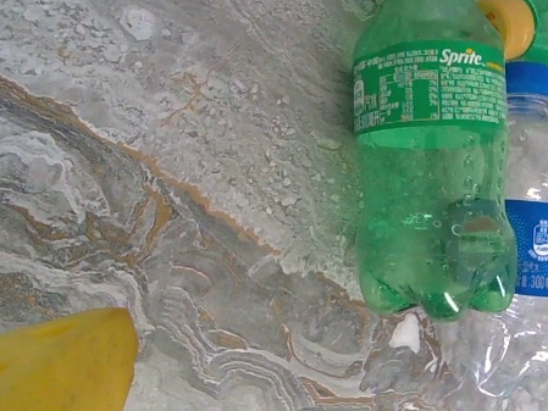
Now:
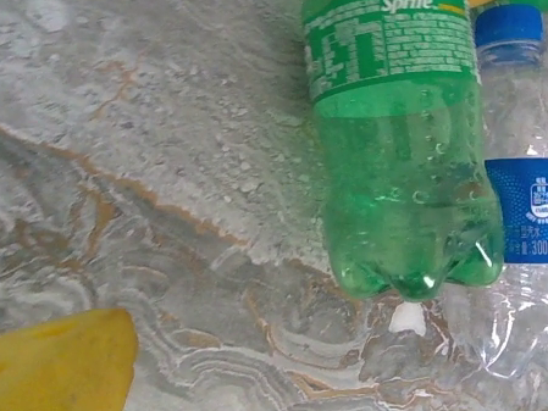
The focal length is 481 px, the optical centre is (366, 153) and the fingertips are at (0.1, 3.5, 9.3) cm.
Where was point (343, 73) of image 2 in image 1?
[398, 112]
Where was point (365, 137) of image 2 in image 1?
[411, 171]
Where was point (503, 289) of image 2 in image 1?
[502, 316]
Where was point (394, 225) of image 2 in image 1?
[427, 251]
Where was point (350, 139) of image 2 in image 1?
[396, 171]
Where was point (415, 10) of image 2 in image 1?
[467, 65]
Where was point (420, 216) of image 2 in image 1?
[453, 246]
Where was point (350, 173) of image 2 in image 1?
[392, 200]
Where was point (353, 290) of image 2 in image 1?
[377, 306]
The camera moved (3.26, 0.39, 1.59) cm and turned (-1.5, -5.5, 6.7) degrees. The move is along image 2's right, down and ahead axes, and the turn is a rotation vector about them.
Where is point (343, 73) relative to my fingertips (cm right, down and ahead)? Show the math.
Match in image 1: (398, 112)
Lens distortion: small
Corrected for the turn = (398, 112) rotated by (1.5, 5.5, -6.7) degrees = (439, 93)
Shift in x = 439 − 343 = 96 px
Pixels from centre = 439 − 366 = 73 px
Depth = (focal length × move right − pixels from centre × move ahead) / shift = (481 × 3.26 − 73 × 1.59) / 96 = (1568.06 − 116.07) / 96 = 1451.99 / 96 = 15.1 cm
Right of the camera = (x − centre x) × depth / focal length = (343 − 366) × 15.1 / 481 = -0.7 cm
Down from the camera = (y − centre y) × depth / focal length = (73 − 153) × 15.1 / 481 = -2.5 cm
From the fingertips = (right, down, depth) − fingertips = (-0.7, -2.5, 15.1) − (0.1, 3.5, 9.3) = (-0.8, -6.0, 5.8) cm
If I closed now, would that point be between the fingertips? no
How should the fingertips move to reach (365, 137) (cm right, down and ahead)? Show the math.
Match in image 1: (411, 171)
Lens distortion: small
Corrected for the turn = (411, 171) rotated by (1.5, 5.5, -6.7) degrees = (459, 150)
Shift in x = 459 − 365 = 94 px
Pixels from centre = 459 − 366 = 93 px
Depth = (focal length × move right − pixels from centre × move ahead) / shift = (481 × 3.26 − 93 × 1.59) / 94 = (1568.06 − 147.87) / 94 = 1420.19 / 94 = 15.1 cm
Right of the camera = (x − centre x) × depth / focal length = (365 − 366) × 15.1 / 481 = 0.0 cm
Down from the camera = (y − centre y) × depth / focal length = (137 − 153) × 15.1 / 481 = -0.5 cm
From the fingertips = (right, down, depth) − fingertips = (0.0, -0.5, 15.1) − (0.1, 3.5, 9.3) = (-0.1, -4.0, 5.8) cm
If I closed now, would that point be between the fingertips? no
